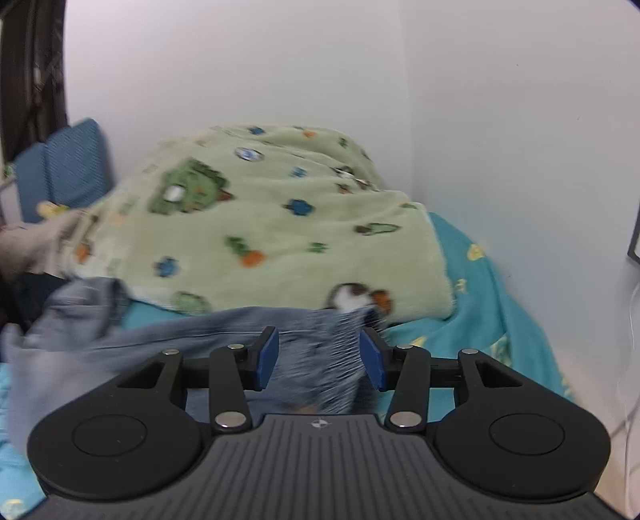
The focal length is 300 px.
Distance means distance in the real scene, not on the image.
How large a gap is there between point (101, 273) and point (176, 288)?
0.239 metres

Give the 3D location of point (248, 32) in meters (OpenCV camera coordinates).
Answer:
(-0.256, -0.799, 0.789)

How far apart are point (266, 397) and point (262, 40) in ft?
3.470

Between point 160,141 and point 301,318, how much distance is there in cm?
99.1

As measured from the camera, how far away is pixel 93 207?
64.5 cm

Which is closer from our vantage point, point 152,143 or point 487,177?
point 487,177

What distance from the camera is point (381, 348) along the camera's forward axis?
10.0 centimetres

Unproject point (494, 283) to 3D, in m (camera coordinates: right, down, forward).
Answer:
(0.308, 0.039, 0.470)

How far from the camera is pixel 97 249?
0.540 m

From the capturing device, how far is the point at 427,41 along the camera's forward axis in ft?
2.058

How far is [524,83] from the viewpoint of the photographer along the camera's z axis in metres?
0.330

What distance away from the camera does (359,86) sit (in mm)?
895

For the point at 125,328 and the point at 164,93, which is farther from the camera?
the point at 164,93

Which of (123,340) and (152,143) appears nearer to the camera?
(123,340)

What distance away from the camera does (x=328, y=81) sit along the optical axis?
0.887 metres

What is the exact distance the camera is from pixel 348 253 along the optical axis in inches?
17.89

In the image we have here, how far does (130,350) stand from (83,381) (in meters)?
0.083

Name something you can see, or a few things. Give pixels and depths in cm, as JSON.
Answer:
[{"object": "light green fleece blanket", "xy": [260, 223], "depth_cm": 52.4}, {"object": "waistband", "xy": [336, 360], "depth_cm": 30.2}]
